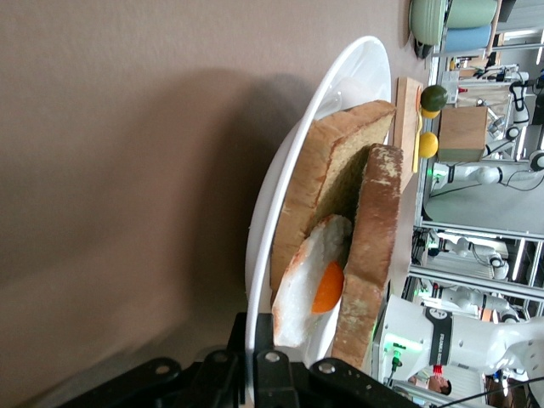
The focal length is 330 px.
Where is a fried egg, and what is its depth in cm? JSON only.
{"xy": [310, 281], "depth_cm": 17.4}
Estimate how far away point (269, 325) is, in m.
0.148
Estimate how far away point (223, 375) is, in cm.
10.8
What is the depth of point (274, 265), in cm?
15.5
